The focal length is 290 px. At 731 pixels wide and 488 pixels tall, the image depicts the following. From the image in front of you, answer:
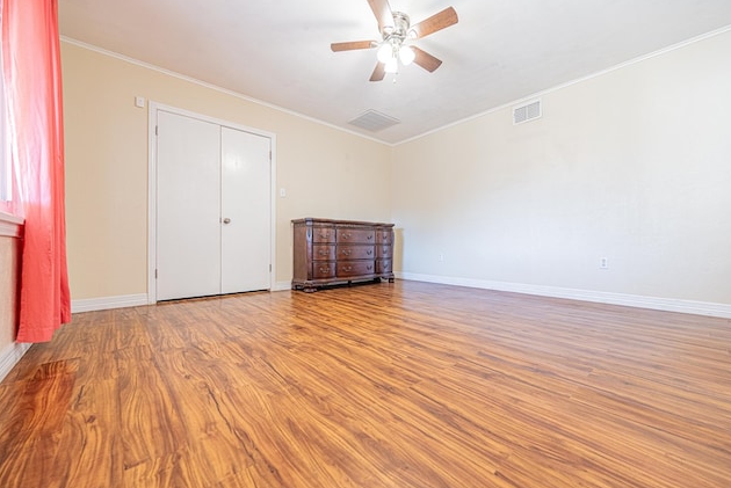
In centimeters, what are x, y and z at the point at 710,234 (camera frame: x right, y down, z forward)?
(305, -8, 260)

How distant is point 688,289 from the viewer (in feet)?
8.87

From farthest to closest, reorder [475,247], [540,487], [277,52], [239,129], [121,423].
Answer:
[475,247]
[239,129]
[277,52]
[121,423]
[540,487]

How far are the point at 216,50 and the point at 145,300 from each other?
2544 mm

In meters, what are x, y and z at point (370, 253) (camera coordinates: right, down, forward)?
(0.08, 0.14, 4.48)

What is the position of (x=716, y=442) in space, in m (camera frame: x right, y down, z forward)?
(1.12, 0.63, 0.94)

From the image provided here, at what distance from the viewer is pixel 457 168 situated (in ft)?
14.8

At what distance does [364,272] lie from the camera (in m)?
4.40

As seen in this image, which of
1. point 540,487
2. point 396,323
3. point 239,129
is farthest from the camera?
point 239,129

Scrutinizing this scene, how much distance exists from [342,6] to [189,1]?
1.15 metres

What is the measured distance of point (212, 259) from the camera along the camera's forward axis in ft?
11.2

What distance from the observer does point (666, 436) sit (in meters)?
0.97

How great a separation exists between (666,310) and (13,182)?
4968 millimetres

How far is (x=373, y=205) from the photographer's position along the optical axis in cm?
521

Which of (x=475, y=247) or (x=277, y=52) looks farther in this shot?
(x=475, y=247)

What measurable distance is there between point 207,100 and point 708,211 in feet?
16.8

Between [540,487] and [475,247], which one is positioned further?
[475,247]

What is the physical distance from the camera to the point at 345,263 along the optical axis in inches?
164

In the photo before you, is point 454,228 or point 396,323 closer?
point 396,323

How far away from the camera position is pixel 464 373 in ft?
4.68

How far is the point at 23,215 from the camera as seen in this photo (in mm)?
1518

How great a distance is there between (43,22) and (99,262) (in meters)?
1.91

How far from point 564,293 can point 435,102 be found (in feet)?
9.30
